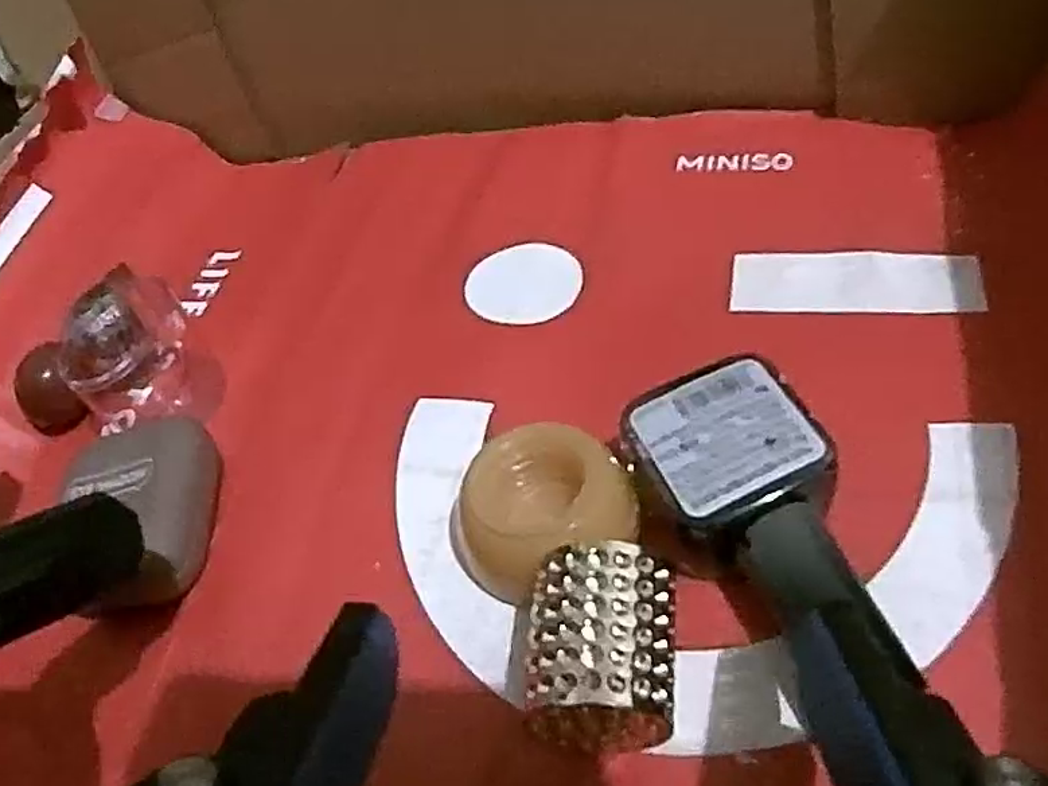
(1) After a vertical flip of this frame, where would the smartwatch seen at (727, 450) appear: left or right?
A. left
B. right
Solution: B
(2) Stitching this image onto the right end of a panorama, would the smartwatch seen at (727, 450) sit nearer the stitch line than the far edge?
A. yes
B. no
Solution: B
